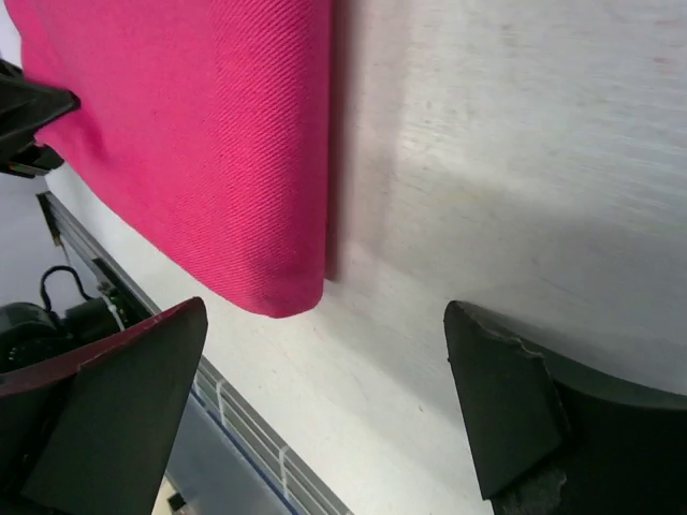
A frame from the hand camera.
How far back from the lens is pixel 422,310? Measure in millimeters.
Somewhere near 158 millimeters.

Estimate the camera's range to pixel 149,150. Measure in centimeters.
Maybe 21.0 centimeters.

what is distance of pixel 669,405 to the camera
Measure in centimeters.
It's 6.0 centimeters away.

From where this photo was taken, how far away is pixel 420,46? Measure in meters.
Close to 0.118 meters.

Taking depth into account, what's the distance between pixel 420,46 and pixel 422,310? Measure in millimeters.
About 89 millimeters, straight-line.

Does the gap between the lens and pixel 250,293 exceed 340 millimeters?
No.

